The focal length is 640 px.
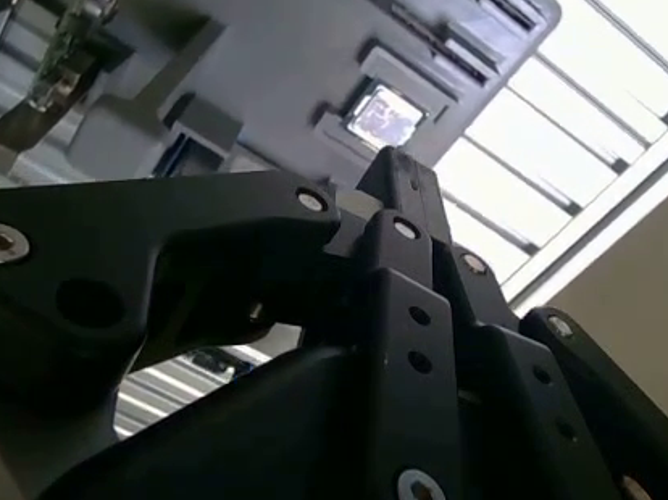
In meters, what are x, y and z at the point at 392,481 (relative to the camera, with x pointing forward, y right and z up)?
(0.064, 0.006, -0.023)

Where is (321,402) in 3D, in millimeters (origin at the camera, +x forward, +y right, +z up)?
(80, -1, -19)

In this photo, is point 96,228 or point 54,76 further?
point 54,76

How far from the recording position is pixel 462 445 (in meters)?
0.073

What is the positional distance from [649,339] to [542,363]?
1579 mm

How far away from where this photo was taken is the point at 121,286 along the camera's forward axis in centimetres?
7.6

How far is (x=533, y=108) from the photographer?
362 mm

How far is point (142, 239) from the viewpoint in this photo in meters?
0.084

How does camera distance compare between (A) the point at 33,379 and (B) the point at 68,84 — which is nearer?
(A) the point at 33,379

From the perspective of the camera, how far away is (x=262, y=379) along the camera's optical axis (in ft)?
0.262

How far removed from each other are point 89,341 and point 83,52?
0.988 ft

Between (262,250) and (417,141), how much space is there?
280 millimetres

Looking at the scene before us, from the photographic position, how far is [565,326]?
114 millimetres

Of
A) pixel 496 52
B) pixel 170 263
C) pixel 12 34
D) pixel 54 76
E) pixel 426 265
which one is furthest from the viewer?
pixel 12 34

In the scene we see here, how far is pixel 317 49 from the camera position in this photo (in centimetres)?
34.3

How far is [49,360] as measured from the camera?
0.221ft

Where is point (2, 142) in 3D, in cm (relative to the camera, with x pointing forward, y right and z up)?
(26.2, -13.3, 4.3)

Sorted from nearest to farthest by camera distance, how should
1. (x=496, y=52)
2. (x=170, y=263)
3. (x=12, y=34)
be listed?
(x=170, y=263) < (x=496, y=52) < (x=12, y=34)

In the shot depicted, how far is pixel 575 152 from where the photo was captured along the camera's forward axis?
0.376 m

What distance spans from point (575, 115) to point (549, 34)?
0.182 feet

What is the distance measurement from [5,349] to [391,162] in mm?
103

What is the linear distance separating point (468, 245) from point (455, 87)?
117 millimetres

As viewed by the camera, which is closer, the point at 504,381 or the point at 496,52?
the point at 504,381
